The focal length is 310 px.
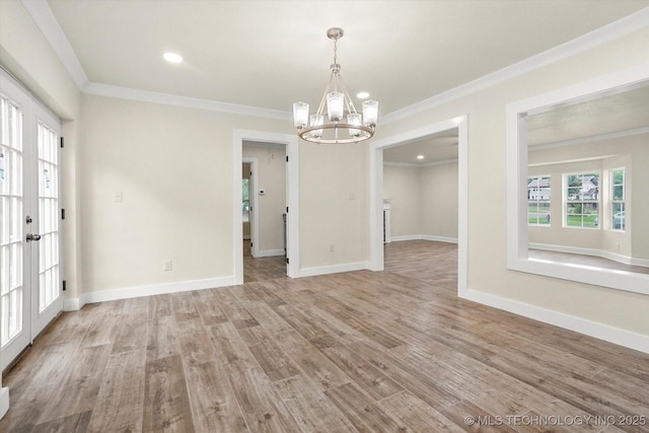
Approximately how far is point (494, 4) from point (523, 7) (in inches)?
8.8

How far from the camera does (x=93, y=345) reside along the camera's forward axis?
2510mm

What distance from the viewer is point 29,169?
2.47 meters

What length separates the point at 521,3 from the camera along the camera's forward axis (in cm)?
217

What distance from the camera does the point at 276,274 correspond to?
201 inches

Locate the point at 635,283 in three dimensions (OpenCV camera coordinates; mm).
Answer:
(2404, 518, 2402)

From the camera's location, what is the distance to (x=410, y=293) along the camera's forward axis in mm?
3965

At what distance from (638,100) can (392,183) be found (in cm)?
616

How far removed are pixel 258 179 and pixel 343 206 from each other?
265cm

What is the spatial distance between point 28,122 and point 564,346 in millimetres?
4555

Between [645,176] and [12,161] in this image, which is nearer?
[12,161]

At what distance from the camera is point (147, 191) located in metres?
3.87

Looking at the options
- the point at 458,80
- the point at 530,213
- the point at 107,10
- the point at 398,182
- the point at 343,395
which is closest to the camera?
the point at 343,395

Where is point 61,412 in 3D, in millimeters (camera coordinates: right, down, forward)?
(-1418, 1055, 1674)

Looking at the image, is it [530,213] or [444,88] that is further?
[530,213]

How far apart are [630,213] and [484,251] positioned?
4710mm

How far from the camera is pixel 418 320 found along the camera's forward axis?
301 centimetres

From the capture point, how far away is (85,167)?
357 centimetres

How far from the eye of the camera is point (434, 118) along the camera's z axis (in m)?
4.10

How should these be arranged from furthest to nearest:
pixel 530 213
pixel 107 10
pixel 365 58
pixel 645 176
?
pixel 530 213, pixel 645 176, pixel 365 58, pixel 107 10

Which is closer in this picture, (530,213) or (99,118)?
(99,118)

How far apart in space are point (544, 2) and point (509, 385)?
2565 millimetres

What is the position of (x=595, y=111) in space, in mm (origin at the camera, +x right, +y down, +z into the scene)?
(3937, -1531, 4508)
